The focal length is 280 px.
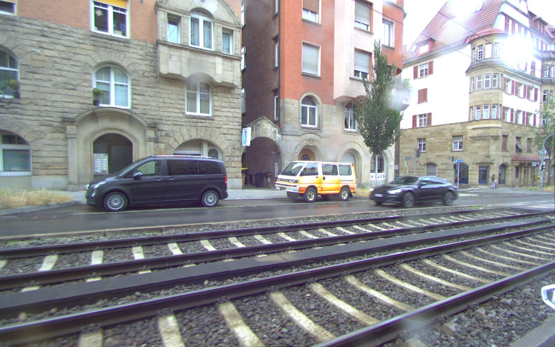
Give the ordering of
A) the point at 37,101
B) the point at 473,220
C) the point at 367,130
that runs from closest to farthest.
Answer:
1. the point at 473,220
2. the point at 37,101
3. the point at 367,130

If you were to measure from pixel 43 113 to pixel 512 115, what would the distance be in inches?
1787

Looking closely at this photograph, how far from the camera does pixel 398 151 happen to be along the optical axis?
41.9 meters

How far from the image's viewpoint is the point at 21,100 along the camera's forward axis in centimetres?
1170

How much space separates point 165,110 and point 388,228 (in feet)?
39.8

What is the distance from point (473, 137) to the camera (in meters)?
33.2

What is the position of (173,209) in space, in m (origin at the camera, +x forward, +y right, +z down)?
(9.93, -3.69, 1.15)

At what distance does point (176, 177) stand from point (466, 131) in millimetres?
35246

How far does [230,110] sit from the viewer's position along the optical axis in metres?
16.4

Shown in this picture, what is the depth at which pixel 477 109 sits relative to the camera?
32318mm

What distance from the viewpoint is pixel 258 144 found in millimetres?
21186

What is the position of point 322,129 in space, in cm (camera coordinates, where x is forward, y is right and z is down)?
(1992, 302, -312)

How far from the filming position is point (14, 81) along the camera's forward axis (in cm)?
1155

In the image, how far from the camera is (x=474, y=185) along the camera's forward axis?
33304 millimetres

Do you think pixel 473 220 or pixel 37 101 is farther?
pixel 37 101

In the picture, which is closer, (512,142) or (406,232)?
(406,232)

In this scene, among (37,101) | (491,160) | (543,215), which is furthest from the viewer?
(491,160)

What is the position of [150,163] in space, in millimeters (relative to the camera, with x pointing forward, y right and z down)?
(9972, -4532, -413)

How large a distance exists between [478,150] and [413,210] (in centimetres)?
2816

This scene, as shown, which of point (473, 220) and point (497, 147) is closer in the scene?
point (473, 220)

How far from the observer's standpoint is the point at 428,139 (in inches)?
1495

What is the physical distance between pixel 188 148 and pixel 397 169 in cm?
3466

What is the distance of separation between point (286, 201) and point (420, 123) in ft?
109
